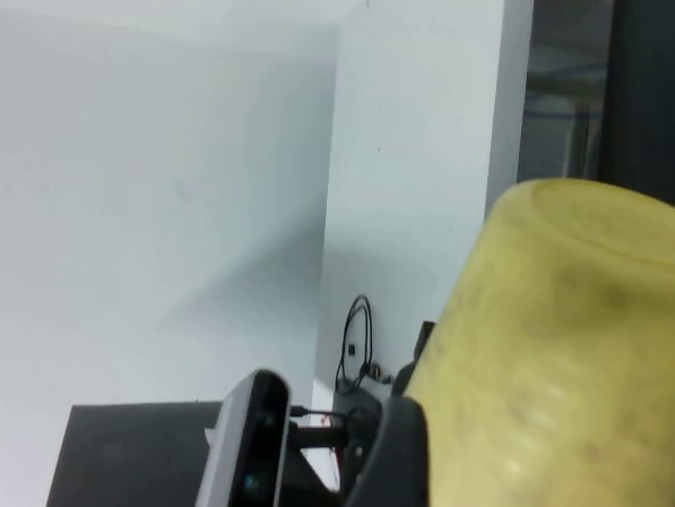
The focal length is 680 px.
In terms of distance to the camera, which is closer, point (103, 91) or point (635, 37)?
point (635, 37)

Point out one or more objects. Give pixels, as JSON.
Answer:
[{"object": "cup", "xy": [562, 366]}]

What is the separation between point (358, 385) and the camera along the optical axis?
1065mm

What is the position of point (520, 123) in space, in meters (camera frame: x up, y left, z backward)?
(0.134, -0.189, -0.710)

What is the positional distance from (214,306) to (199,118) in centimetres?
36.0

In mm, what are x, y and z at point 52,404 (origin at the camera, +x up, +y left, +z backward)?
(-276, 519, -1253)

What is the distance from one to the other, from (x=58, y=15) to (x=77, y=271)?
458mm

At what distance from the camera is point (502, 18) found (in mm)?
696

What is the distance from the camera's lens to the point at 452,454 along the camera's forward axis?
0.306 feet

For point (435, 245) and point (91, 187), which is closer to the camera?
point (435, 245)

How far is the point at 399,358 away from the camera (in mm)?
922

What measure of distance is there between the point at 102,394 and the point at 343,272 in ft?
1.698

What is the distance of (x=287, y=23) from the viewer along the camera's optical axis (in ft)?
4.022

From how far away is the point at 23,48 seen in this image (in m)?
1.230

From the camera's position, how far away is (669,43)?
1.742ft

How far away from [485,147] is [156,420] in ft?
2.161

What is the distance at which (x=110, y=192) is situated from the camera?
1272 millimetres

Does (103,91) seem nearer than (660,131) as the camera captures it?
No
